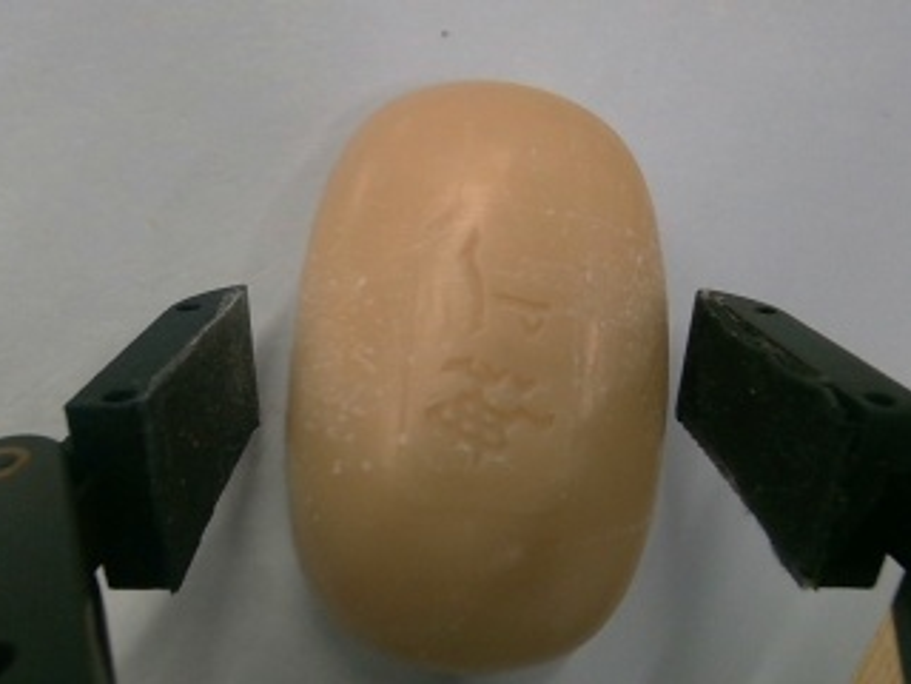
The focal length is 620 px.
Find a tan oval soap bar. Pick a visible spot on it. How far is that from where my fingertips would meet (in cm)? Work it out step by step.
Where the fingertips would meet: pixel (457, 315), depth ≈ 10.8 cm
Tan oval soap bar: pixel (482, 351), depth ≈ 8.2 cm
Ahead = object depth - fingertip depth = 8.2 - 10.8 = -2.6 cm
Right of the fingertips ≈ 0.2 cm
Down from the fingertips ≈ 0.6 cm
Straight-line distance = √(ahead² + right² + down²) = √((-2.6)² + 0.2² + 0.6²) = 2.7 cm
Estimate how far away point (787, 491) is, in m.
0.076
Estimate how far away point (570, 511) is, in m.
0.080
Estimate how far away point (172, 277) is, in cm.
11.3
